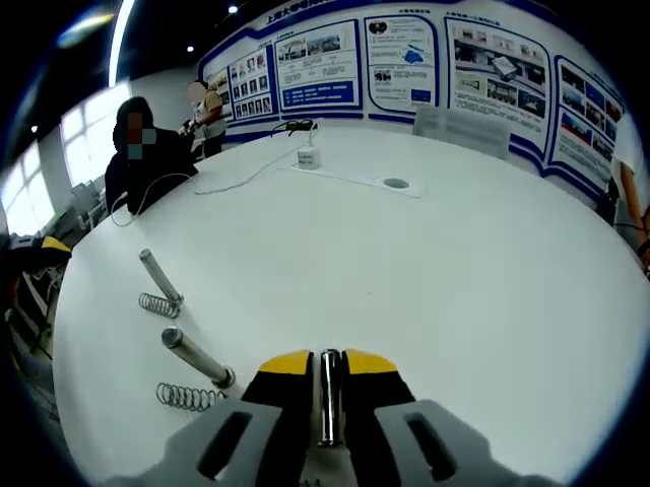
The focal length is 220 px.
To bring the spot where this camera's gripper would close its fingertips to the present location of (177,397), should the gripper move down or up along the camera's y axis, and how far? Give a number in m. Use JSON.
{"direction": "down", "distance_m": 0.032}

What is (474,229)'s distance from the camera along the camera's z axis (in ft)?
0.707

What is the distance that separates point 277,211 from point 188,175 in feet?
1.362

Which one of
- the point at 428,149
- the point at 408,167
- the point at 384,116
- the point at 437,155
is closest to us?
the point at 408,167

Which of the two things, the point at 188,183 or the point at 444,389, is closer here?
the point at 444,389

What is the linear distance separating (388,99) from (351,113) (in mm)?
440

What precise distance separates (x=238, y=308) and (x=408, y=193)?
0.873ft

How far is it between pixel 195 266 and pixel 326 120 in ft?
7.978

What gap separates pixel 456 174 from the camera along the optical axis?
36.8 cm

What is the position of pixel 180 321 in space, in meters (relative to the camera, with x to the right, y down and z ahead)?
(-0.124, 0.059, 0.140)

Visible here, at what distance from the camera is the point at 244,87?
7.708 ft

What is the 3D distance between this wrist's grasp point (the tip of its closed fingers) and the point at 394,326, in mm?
43

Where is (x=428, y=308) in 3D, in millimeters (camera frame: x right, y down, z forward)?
(74, 43, 142)

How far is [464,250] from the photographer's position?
0.189m

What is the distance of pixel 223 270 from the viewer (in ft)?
0.610

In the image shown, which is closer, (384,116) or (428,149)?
(428,149)

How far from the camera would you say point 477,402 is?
0.081m

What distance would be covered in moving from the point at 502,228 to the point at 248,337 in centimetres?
31.3

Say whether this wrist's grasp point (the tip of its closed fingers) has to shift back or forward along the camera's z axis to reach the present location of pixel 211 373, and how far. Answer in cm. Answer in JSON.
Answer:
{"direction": "back", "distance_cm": 3.4}

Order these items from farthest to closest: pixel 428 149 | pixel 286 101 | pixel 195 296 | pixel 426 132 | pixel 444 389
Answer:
pixel 286 101 > pixel 426 132 > pixel 428 149 > pixel 195 296 > pixel 444 389

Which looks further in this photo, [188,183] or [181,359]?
[188,183]

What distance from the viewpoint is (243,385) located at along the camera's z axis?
0.105 metres

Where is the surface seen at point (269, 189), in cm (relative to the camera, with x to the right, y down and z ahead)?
(-9.6, -10.0, 32.8)

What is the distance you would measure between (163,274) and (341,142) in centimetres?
59.2

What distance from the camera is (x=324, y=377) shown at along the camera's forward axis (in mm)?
95

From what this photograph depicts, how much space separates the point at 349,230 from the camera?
223 mm

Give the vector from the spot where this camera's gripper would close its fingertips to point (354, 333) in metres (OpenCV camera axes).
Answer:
(0.013, -0.007, 0.008)
